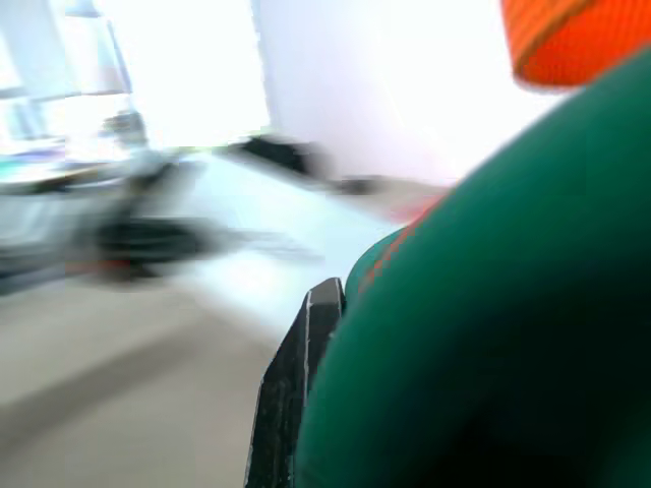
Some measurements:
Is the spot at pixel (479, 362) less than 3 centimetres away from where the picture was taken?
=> Nope.
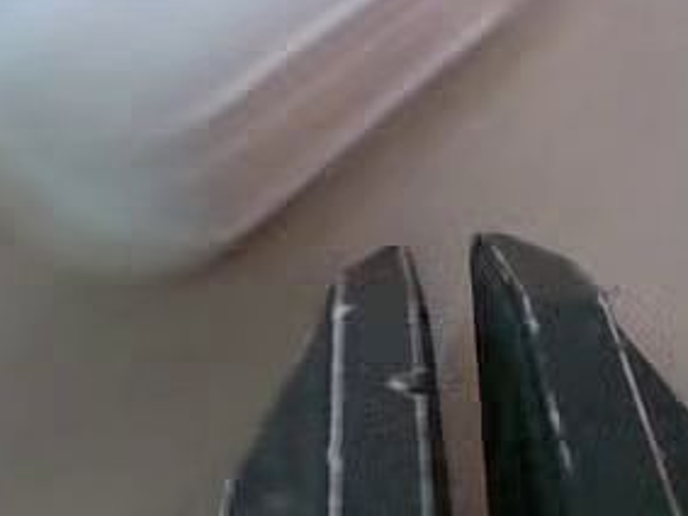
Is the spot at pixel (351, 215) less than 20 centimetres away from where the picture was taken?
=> Yep.
